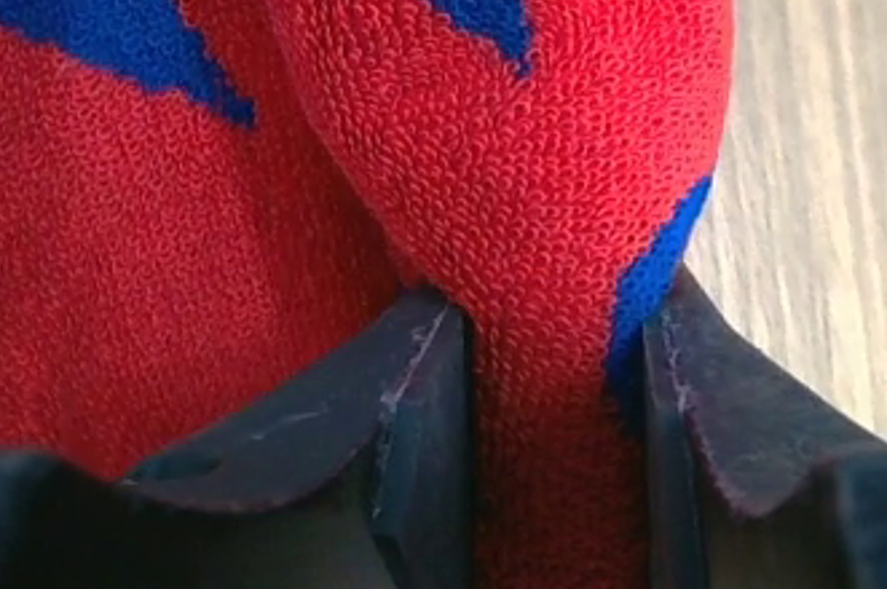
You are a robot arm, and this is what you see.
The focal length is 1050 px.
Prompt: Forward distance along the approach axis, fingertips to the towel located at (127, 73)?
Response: 5 mm

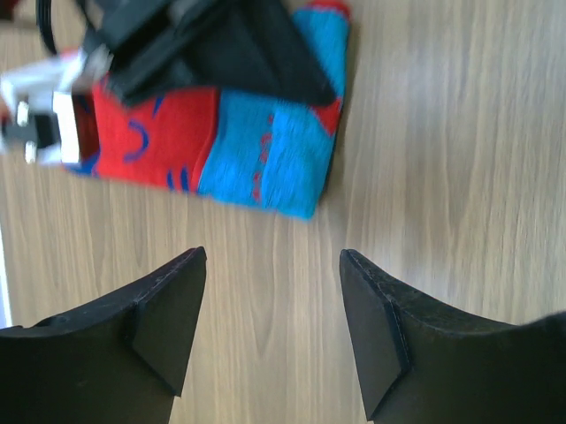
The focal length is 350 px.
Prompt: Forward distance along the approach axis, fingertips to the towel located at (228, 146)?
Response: 118 mm

